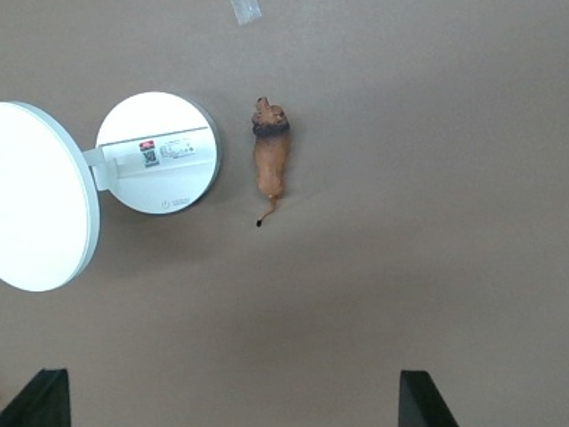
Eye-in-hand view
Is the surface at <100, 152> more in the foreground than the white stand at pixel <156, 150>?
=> yep
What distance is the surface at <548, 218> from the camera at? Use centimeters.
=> roughly 56.3 centimeters
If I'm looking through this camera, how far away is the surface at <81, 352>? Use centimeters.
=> roughly 60.5 centimeters
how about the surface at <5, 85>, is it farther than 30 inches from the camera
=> nope
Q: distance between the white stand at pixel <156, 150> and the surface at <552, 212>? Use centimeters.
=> roughly 39.5 centimeters
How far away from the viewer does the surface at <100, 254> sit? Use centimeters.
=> roughly 58.4 centimeters
